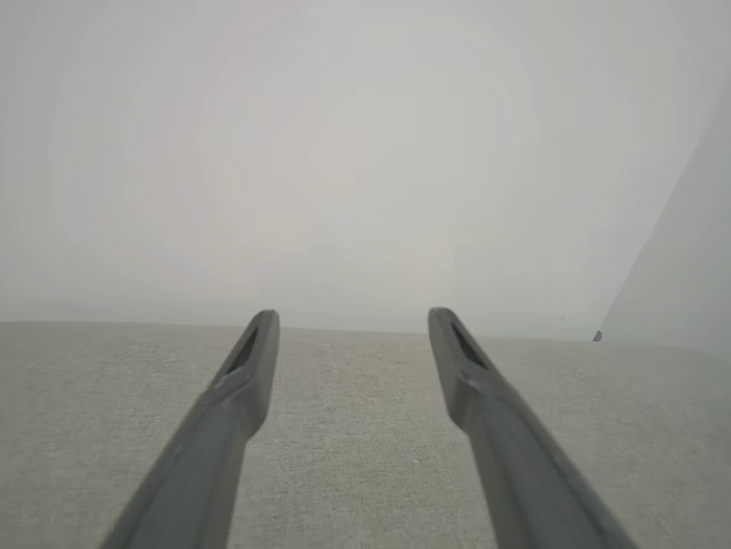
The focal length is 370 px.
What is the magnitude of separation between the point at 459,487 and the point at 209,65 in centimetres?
45.3

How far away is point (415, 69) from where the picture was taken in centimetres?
44.2

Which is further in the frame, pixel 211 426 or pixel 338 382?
pixel 338 382

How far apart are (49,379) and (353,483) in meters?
0.255

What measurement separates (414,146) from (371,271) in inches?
7.46

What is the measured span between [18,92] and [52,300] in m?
0.248

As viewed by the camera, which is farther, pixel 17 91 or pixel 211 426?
pixel 17 91

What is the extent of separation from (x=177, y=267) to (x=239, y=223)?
0.101 m

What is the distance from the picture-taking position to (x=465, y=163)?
1.708 ft

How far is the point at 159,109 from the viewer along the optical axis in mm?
392

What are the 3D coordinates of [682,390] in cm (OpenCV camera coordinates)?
(35.9, 13.1, 42.0)

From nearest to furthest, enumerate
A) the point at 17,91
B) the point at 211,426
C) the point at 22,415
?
the point at 211,426 → the point at 22,415 → the point at 17,91

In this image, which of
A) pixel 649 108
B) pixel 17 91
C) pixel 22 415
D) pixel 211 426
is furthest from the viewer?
pixel 649 108

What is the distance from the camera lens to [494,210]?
0.571 meters

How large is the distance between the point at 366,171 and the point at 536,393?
32.5cm

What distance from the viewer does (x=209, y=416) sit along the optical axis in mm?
73

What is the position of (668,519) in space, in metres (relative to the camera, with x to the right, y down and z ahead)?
(0.211, 0.172, 0.256)

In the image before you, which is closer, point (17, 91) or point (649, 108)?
point (17, 91)

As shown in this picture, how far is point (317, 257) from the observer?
0.527m

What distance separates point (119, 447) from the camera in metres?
0.240

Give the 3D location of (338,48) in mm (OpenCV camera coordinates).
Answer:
(-30, -257, 409)

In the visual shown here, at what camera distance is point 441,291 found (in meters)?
0.613

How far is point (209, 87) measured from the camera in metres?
0.393
